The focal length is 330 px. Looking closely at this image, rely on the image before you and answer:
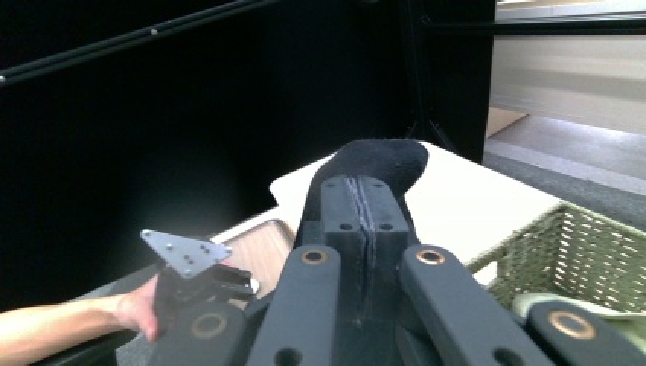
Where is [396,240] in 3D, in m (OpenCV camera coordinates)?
(0.019, 0.014, 0.082)

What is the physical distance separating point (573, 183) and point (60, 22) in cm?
201.3

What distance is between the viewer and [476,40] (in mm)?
1247

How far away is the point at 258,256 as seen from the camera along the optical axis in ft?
1.863

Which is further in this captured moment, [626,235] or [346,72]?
[346,72]

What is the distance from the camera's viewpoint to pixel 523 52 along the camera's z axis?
1.484 metres

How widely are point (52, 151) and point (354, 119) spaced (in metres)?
1.186

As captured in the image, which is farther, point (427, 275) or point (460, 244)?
point (460, 244)

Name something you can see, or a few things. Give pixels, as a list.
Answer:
- black sock (377, 162)

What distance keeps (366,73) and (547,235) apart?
1.299 m

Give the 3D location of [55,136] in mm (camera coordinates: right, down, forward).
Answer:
(-896, -155, 1104)

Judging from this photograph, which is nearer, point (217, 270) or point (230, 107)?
point (217, 270)

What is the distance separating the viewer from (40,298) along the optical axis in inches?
51.12

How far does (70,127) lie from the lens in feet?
3.647

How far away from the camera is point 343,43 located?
1412 mm

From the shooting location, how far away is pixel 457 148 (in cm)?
158.5

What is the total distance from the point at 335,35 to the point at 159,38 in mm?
682

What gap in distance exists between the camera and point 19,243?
1.183m
